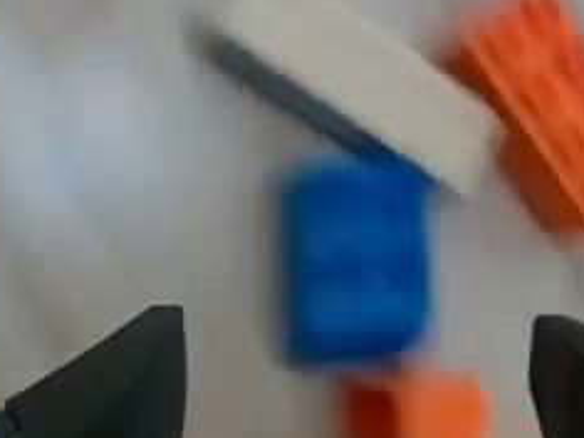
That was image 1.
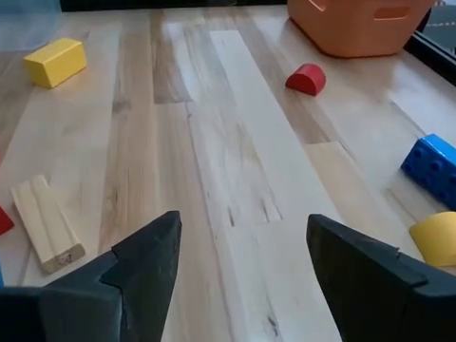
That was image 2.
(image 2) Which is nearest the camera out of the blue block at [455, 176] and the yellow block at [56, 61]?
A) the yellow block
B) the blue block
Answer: B
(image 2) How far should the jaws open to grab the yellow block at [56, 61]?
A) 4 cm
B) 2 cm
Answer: A
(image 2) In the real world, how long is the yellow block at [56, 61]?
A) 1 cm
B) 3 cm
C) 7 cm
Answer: C
